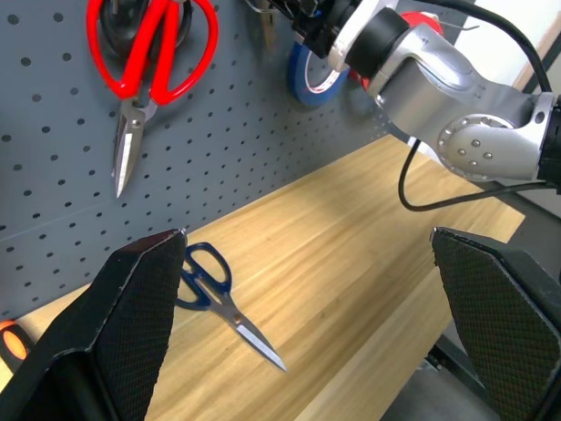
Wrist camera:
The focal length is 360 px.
Prompt: Find the distance between the spot at pixel 347,182 and the camera.
Response: I'd estimate 22.5 in.

Prompt: Checking: how far is the spot at pixel 170,412 from my camera right now?
Response: Close to 11.7 in.

Prompt: Where along the depth axis is the spot at pixel 504,111, counting from the camera?
Response: 9.2 in from the camera.

Prompt: What is the Euclidean distance between the spot at pixel 472,88 and the spot at pixel 170,412?
Response: Approximately 13.3 in.

Prompt: Tell me: the spot at pixel 118,93 or the spot at pixel 295,316, which is nearer the camera?
Response: The nearer one is the spot at pixel 118,93.

